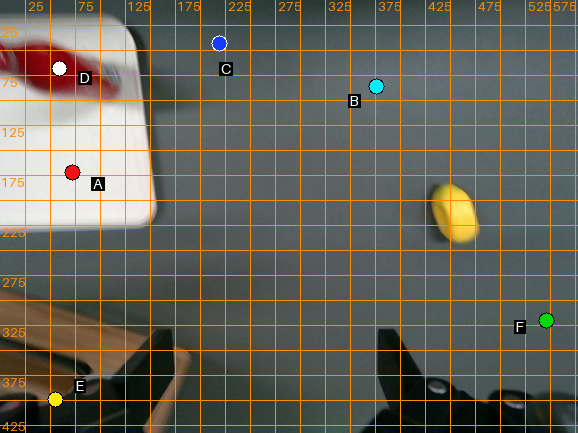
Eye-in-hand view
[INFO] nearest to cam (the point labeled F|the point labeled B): the point labeled B
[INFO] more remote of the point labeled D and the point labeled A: the point labeled A
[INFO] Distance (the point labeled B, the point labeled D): 35.9 cm
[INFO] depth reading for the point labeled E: 39.3 cm
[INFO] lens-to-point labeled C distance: 44.1 cm
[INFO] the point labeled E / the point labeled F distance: 70.8 cm
